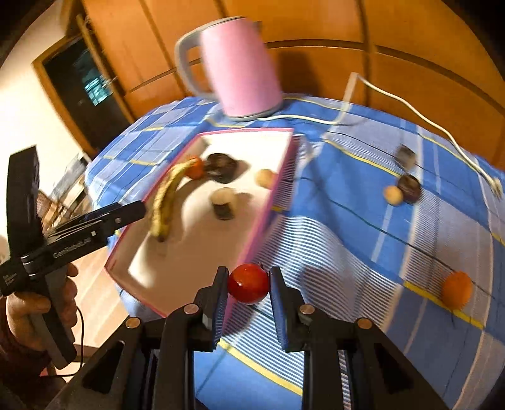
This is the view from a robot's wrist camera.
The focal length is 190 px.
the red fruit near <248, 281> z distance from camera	4.4 inches
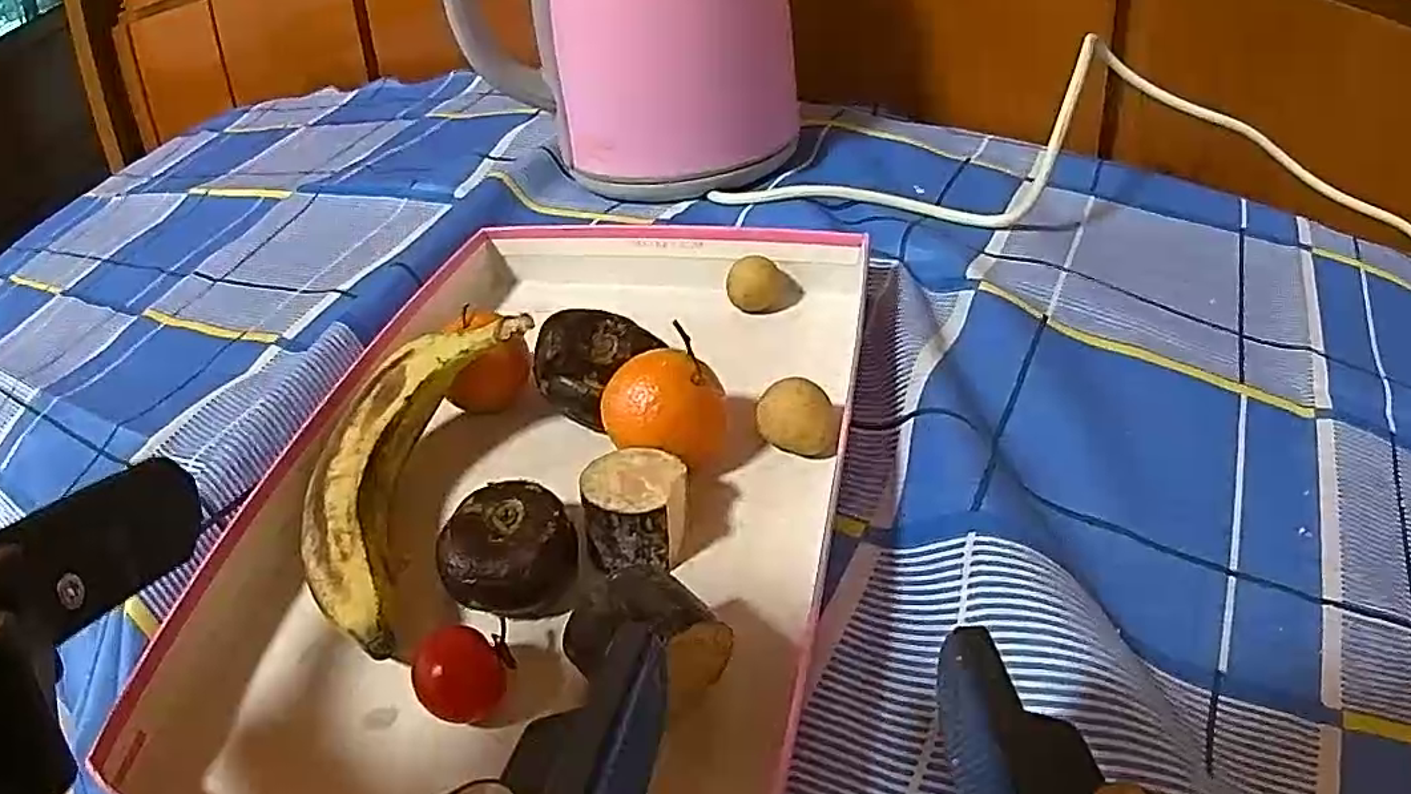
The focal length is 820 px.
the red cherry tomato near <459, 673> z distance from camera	7.5 inches
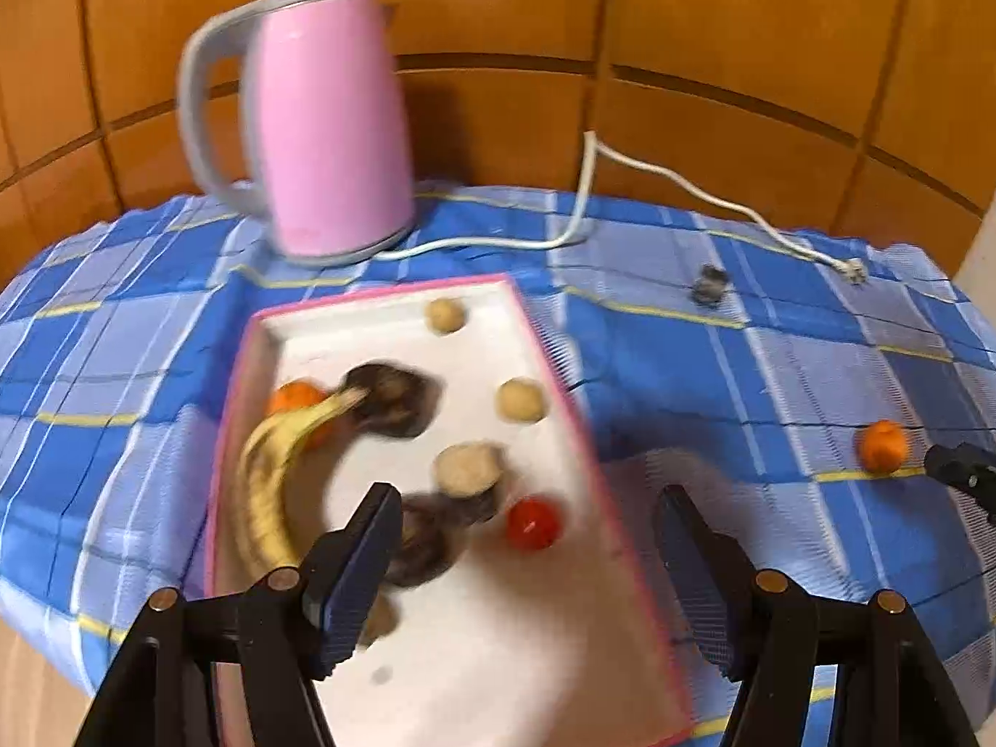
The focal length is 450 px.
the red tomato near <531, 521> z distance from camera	7.7 inches
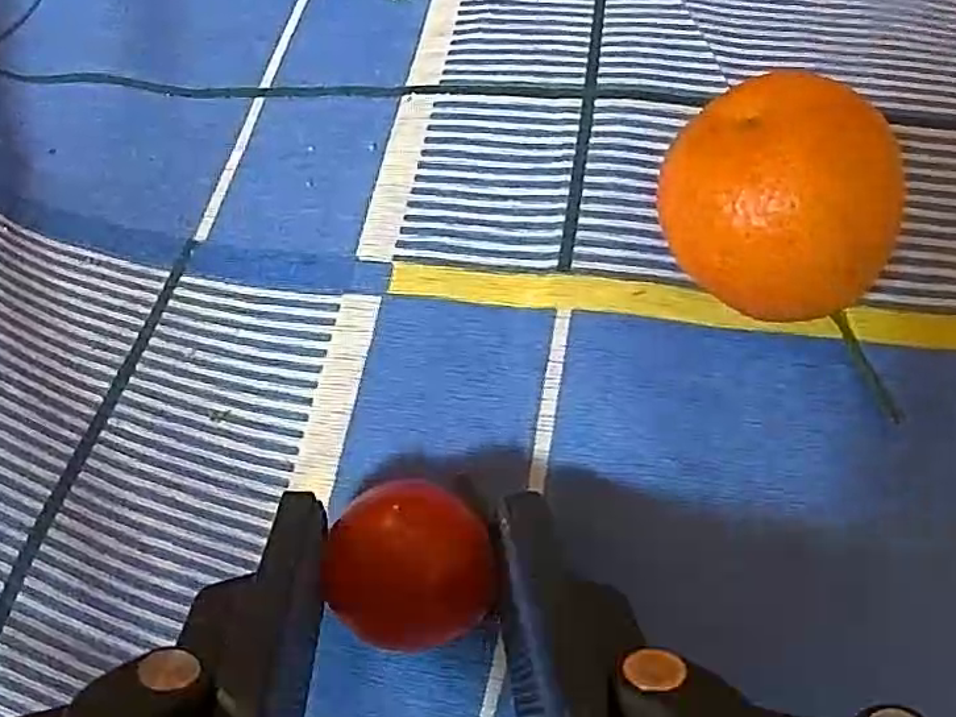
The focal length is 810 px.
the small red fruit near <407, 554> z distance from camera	4.4 inches
